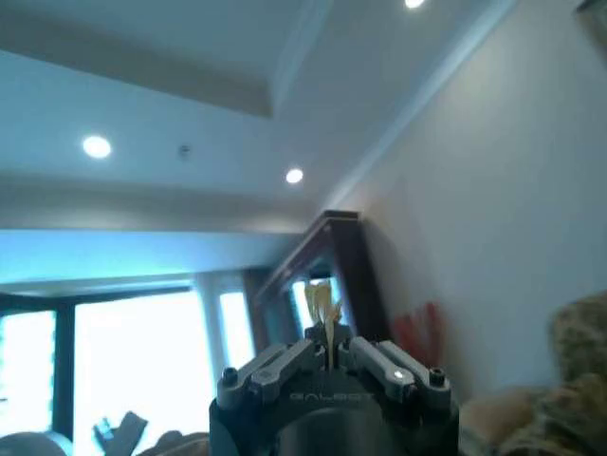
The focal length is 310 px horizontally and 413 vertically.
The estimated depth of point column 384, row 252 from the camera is 106.0 in.
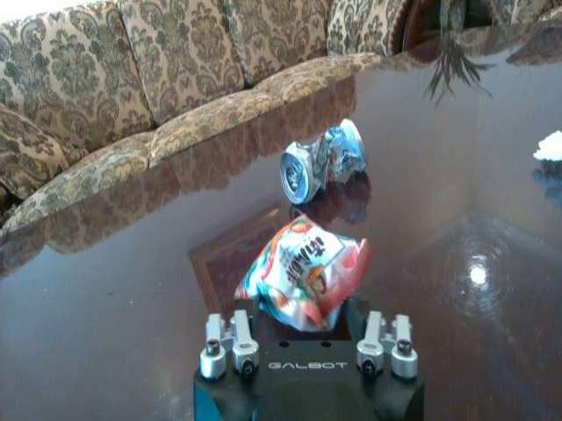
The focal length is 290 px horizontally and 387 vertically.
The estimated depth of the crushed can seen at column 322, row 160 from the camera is 14.9 in.
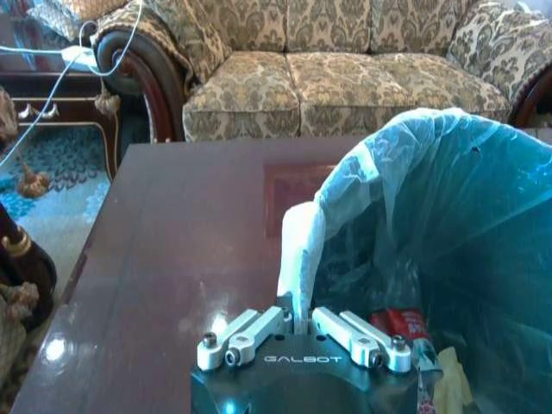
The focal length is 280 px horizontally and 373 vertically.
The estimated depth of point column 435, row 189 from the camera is 10.8 in.
